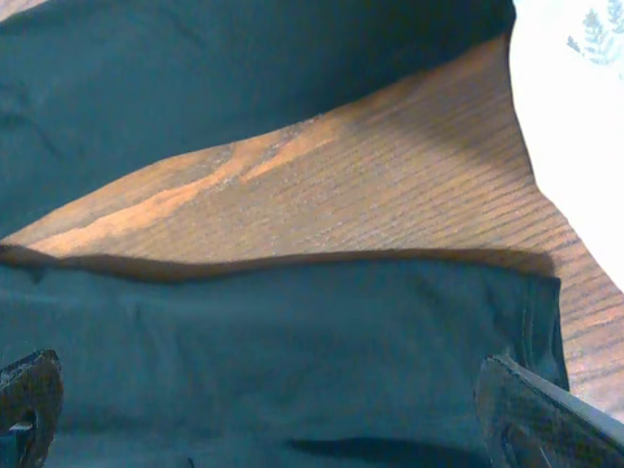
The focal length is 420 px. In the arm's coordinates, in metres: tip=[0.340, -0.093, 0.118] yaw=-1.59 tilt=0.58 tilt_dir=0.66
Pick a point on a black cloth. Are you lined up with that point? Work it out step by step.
Black cloth: at (293, 365)
Going straight down, the gripper lands at: (365, 303)
Offset right in the picture ≈ -0.038 m
Offset up in the picture ≈ -0.037 m
Picture right, in the arm's axes = (cos(yaw), sin(yaw)) = (cos(-1.59), sin(-1.59)) = (-0.019, -1.000)
Picture up, in the arm's axes = (-sin(yaw), cos(yaw)) = (1.000, -0.019)
Move = offset right × picture right + offset up × picture up = -0.038 × (-0.019, -1.000) + (-0.037) × (1.000, -0.019) = (-0.036, 0.039) m
New position = tip + move = (0.340, -0.093) + (-0.036, 0.039) = (0.304, -0.054) m
Distance to move = √((-0.036)² + 0.039²) = 0.053 m
Lined up (within 0.02 m)? 0.053 ≥ 0.02, so no
